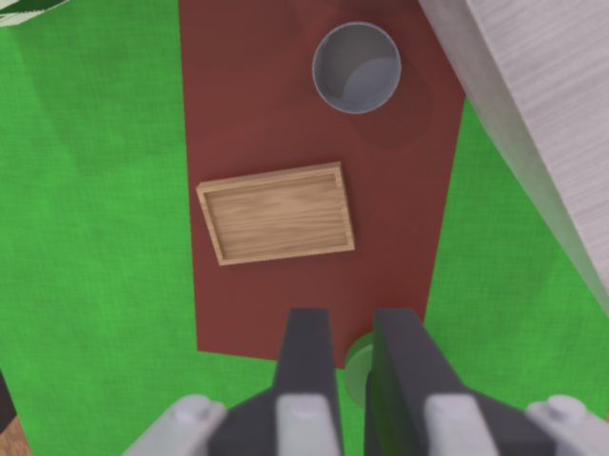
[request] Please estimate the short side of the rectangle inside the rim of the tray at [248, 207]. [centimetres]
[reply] 6 centimetres
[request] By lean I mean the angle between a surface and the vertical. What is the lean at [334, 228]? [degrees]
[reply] 90 degrees
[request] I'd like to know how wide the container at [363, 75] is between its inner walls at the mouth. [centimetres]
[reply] 5 centimetres
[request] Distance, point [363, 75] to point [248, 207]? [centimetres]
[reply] 14 centimetres
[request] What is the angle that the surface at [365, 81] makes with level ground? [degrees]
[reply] 0 degrees
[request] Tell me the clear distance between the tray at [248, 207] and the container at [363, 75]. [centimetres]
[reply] 5 centimetres
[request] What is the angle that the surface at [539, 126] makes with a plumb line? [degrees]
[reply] 90 degrees
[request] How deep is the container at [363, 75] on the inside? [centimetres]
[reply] 3 centimetres
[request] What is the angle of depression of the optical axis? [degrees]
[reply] 63 degrees
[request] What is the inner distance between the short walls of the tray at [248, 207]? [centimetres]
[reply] 10 centimetres
